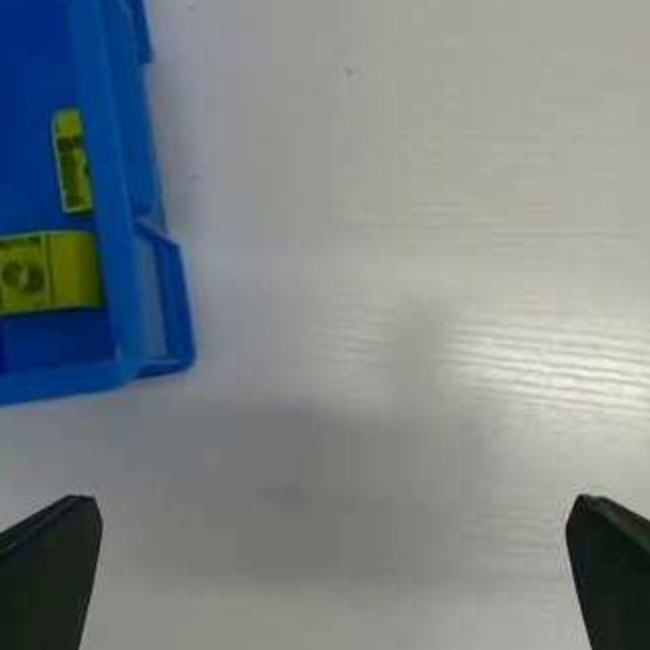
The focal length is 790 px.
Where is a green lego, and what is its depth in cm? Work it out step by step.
Location: (33, 271)
Endpoints: (34, 234), (40, 308)
Apparent span = sqrt((40 - 34)^2 + (308 - 234)^2) = 74 px
Physical span: about 3.1 cm
Distance = focal length * physical span / apparent span = 790 * 3.1 / 74 = 33.1 cm
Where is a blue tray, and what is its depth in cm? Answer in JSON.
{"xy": [1, 11], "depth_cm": 34.0}
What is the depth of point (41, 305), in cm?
32.4
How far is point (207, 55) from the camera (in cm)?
33.8
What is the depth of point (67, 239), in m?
0.321
